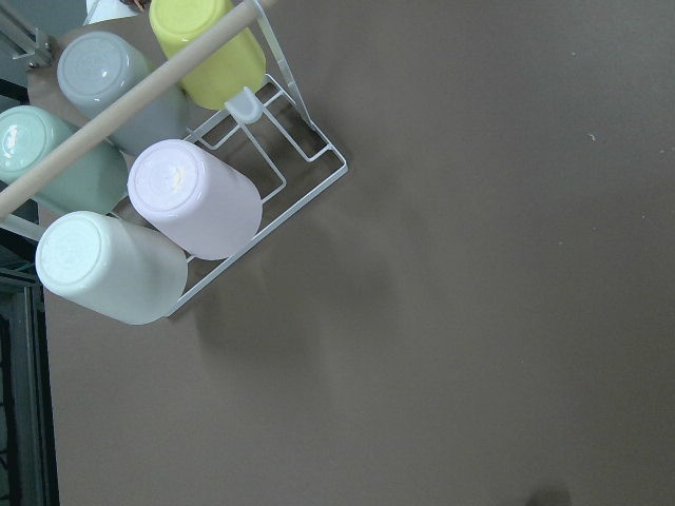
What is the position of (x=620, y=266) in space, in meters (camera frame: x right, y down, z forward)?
(0.242, 0.009, 0.420)

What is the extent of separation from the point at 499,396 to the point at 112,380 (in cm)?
34.8

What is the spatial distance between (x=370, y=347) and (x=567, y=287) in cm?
17.8

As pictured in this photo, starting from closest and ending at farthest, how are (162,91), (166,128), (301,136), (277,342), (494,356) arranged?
(162,91) → (166,128) → (494,356) → (277,342) → (301,136)

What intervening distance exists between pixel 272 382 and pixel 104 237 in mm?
200

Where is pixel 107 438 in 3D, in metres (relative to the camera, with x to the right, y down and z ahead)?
(-0.210, 0.166, 0.446)

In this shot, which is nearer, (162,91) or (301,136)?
(162,91)

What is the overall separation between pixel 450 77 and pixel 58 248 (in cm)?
37.2

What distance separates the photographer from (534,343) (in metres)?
0.42

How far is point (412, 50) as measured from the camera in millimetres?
489

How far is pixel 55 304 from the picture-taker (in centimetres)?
47.8

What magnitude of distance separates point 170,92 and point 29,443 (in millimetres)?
1168

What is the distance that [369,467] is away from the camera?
0.41m

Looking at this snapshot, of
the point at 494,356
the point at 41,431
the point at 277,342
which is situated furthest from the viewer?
the point at 41,431

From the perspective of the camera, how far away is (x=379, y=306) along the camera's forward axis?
1.442 feet

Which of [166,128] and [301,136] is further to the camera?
[301,136]

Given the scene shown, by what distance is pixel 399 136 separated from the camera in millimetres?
471

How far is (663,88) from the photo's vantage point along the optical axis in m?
0.45

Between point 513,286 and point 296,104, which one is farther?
point 296,104

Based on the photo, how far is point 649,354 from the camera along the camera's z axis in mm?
402

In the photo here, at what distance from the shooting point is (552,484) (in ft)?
1.28

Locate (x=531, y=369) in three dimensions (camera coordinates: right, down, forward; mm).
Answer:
(162, 95, 412)

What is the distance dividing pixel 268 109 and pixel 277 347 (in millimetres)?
237
